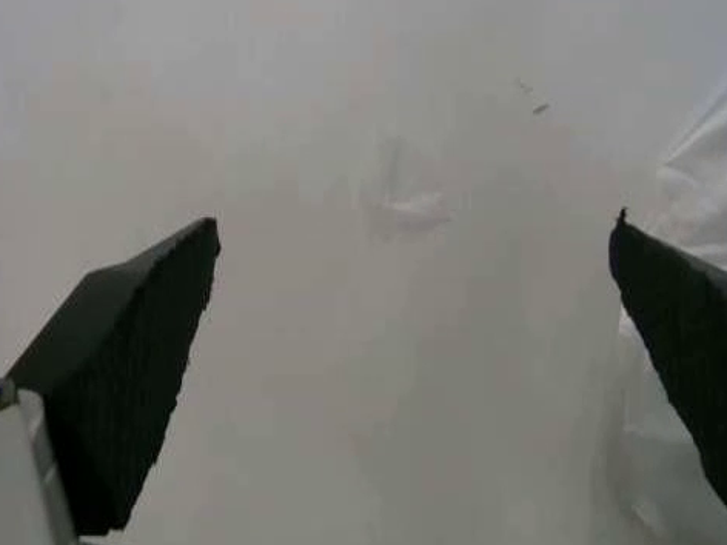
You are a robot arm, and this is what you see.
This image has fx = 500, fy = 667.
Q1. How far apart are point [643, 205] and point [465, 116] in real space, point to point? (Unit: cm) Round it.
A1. 15 cm.

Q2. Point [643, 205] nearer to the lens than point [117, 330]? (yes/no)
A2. No.

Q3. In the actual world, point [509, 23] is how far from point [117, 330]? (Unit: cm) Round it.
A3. 37 cm.

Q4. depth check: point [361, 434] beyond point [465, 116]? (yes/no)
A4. Yes.

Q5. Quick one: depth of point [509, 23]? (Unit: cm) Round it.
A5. 38 cm.

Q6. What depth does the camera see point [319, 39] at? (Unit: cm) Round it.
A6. 41 cm.

